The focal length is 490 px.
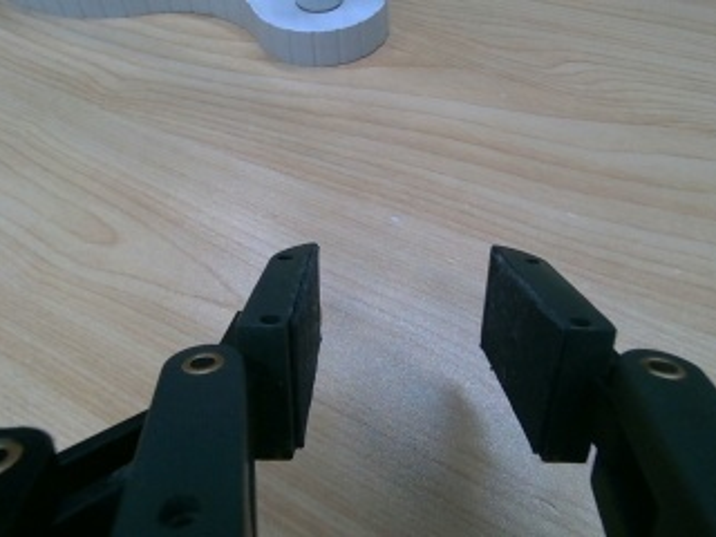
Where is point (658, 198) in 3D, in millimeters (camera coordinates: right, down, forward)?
(98, -23, 156)

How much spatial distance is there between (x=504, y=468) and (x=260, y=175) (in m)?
0.116

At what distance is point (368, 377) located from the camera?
12.3 centimetres

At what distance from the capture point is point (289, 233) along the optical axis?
0.151 metres

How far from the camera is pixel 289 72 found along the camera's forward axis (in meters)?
0.199

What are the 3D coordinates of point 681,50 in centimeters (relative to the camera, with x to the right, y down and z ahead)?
(13.8, -9.3, 20.4)

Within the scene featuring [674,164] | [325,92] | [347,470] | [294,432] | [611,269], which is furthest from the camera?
[325,92]

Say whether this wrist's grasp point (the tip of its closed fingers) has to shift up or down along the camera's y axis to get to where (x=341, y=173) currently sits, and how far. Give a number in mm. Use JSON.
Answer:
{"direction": "up", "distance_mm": 41}

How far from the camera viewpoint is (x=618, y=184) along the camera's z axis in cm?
16.0

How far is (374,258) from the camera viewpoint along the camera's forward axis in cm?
14.4

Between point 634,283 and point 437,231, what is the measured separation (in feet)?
0.191

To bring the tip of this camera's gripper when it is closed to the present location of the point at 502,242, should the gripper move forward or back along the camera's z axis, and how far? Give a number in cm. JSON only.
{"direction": "forward", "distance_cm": 3.4}

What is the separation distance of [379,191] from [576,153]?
7.2cm

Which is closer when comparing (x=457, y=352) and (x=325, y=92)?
(x=457, y=352)

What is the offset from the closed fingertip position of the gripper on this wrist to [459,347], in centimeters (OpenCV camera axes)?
(1.7, 1.2, 1.5)

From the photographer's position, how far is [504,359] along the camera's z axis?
0.093 meters

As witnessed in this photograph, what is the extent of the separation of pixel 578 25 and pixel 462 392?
0.186 metres

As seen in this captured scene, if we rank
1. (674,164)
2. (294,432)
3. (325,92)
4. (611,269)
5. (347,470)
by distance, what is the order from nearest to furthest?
(294,432)
(347,470)
(611,269)
(674,164)
(325,92)

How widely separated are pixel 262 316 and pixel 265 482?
5.2 cm

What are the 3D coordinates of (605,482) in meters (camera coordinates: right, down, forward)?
(0.036, 0.031, 0.070)

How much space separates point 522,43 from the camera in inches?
8.23

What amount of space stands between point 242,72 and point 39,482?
0.181 metres

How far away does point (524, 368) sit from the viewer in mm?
84

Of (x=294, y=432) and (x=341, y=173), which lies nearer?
(x=294, y=432)

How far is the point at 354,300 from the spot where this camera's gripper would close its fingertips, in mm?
26

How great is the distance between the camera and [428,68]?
199mm

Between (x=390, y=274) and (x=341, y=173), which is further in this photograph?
(x=341, y=173)
